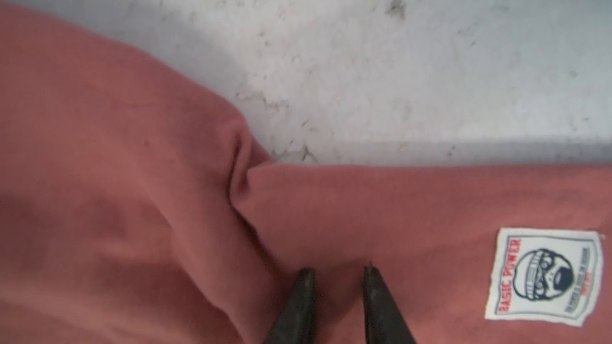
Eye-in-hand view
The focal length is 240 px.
Please check if the fingers are aligned to the red cloth at pixel (140, 231) within 0.042m.
A) Yes
B) No
B
You're trying to reach the white label at pixel (546, 276). Move left or right?
A) left
B) right
B
How far is the white label at pixel (546, 276) from where the picture was taken?
A) 0.095m
B) 0.148m
A
Please report the distance between the lens and the red cloth at pixel (140, 231).
A) 0.052m
B) 0.087m
B
